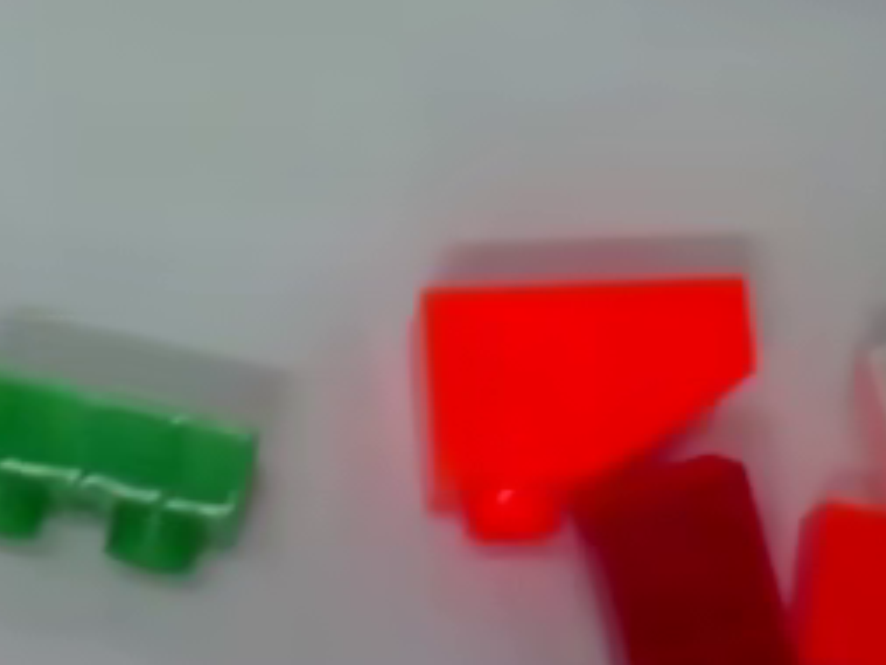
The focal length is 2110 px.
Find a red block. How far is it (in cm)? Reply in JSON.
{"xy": [551, 383], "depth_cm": 20.8}
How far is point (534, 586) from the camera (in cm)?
21.0
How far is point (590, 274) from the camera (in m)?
0.221
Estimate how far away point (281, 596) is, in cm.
21.0
